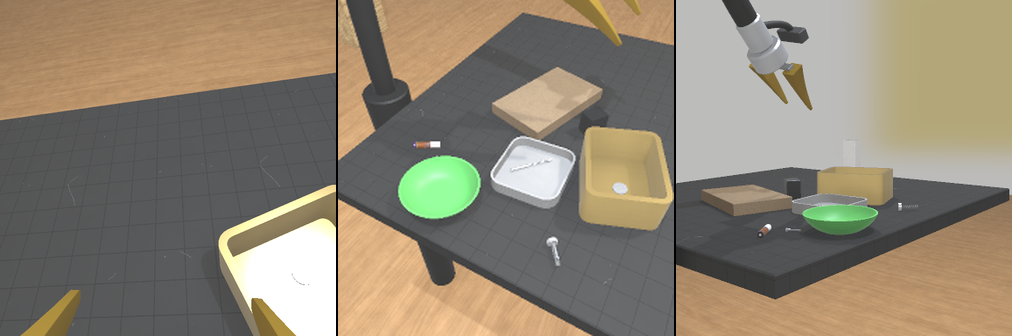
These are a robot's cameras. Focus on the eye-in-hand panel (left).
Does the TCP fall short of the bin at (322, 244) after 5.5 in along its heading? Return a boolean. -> True
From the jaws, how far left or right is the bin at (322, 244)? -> Right: 16.1 cm
